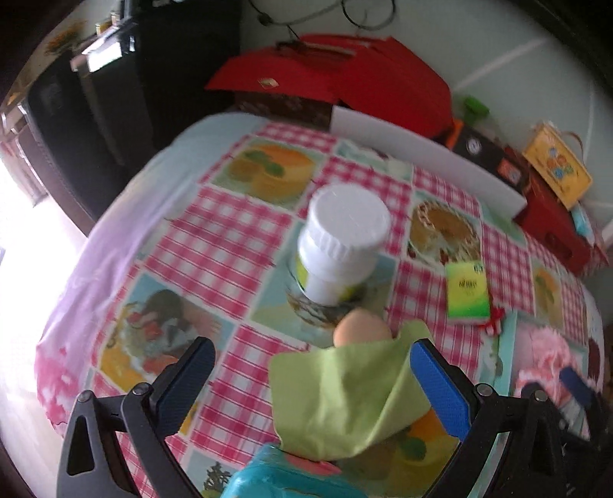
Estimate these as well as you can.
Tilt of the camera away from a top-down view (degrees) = 30
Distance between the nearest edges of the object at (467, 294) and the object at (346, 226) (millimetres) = 104
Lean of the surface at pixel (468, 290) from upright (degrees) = 60
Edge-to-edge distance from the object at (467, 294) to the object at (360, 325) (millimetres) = 66
